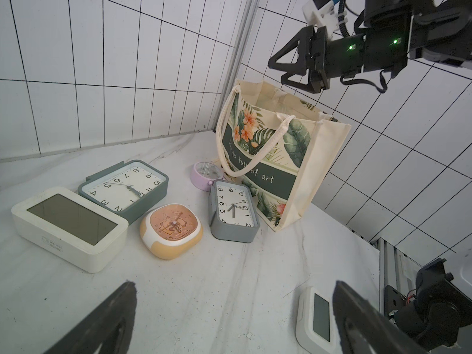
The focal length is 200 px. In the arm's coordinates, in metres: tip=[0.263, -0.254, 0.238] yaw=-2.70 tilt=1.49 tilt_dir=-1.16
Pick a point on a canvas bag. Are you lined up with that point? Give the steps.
Canvas bag: at (283, 153)
Spot straight below the gripper: below the picture
Error right in the picture ~ 0.137 m
Error up in the picture ~ 0.332 m
Picture right, in the arm's axes = (cos(yaw), sin(yaw)) = (cos(-2.70), sin(-2.70)) = (-0.904, -0.427)
Picture up, in the arm's axes = (-sin(yaw), cos(yaw)) = (0.427, -0.904)
Move = error right * picture right + error up * picture up = 0.137 * (-0.904, -0.427) + 0.332 * (0.427, -0.904) = (0.018, -0.359) m
New position = tip + move = (0.263, -0.254) + (0.018, -0.359) = (0.281, -0.613) m
Distance to move = sqrt(0.018**2 + (-0.359)**2) = 0.359 m
Lined up (within 0.02 m)? 0.359 >= 0.02, so no
